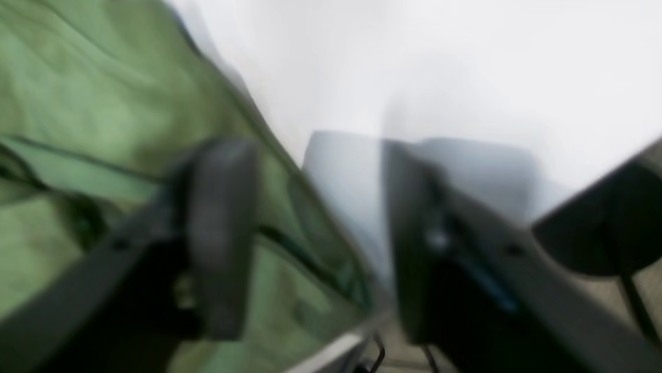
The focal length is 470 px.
Prompt: distance from camera to the surface at (35, 30)?
A) 14 centimeters
B) 6 centimeters
C) 22 centimeters
D) 9 centimeters
Response: A

Prompt: Determine the distance from the surface at (321, 307) to the surface at (349, 75).
A) 10 centimeters
B) 7 centimeters
Response: B

Prompt: Checking: how far is the surface at (43, 8) from the surface at (521, 303)?
A) 33 centimeters
B) 7 centimeters
C) 15 centimeters
D) 72 centimeters
Response: C

Prompt: The surface at (462, 42) is how far from the camera?
A) 6 centimeters
B) 12 centimeters
C) 3 centimeters
D) 23 centimeters
Response: B

Prompt: Could you work out the distance between the surface at (35, 30) and the surface at (330, 55)?
A) 5 centimeters
B) 9 centimeters
Response: B

